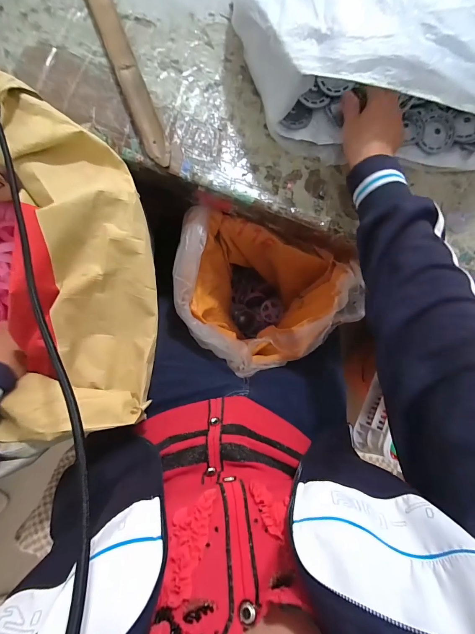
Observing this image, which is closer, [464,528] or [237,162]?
[464,528]

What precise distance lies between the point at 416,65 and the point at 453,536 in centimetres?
42.5

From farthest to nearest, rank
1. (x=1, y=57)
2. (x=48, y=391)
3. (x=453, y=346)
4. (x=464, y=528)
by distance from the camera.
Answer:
(x=1, y=57)
(x=48, y=391)
(x=453, y=346)
(x=464, y=528)

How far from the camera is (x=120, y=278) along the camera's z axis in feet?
1.110

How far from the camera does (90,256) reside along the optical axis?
1.082 ft

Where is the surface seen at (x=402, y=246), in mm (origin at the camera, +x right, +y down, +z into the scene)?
(177, -76, 322)

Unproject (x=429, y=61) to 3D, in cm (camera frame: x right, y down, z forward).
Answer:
(20.4, -27.0, 31.6)

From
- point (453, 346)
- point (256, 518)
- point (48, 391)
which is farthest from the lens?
point (48, 391)

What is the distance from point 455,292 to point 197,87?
429mm

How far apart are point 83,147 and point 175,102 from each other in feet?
0.602

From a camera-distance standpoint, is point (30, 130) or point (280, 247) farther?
point (280, 247)

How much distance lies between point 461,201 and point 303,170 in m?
0.250

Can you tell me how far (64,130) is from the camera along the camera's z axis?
29.9cm

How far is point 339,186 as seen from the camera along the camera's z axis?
1.415 ft

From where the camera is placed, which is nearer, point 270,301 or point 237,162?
point 237,162

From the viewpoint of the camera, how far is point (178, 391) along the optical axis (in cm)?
45.7

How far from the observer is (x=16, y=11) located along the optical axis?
0.410 meters

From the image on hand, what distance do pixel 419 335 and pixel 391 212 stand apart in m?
0.136

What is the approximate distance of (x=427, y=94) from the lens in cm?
33.9

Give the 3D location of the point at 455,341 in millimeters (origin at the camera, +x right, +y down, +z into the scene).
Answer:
(197, 22, 271)

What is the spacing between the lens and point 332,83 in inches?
16.58

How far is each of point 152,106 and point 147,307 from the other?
27.9cm

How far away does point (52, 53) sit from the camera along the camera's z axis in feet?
1.332
